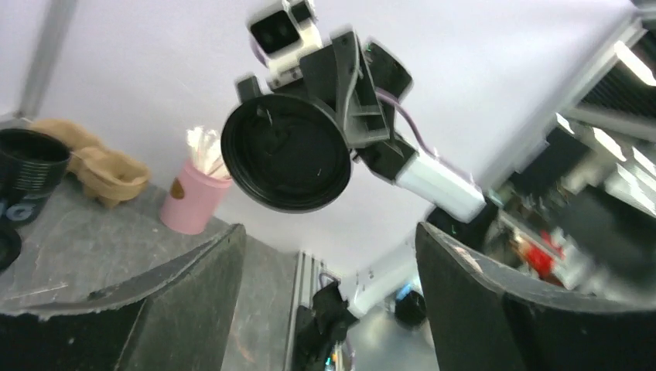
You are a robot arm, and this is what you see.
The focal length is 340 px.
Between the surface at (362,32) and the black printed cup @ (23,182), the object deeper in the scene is the surface at (362,32).
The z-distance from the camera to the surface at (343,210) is 905 mm.
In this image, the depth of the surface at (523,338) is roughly 64 mm.
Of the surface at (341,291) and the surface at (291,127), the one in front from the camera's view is the surface at (291,127).
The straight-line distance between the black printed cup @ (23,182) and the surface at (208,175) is 283 mm.
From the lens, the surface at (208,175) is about 685 mm away.
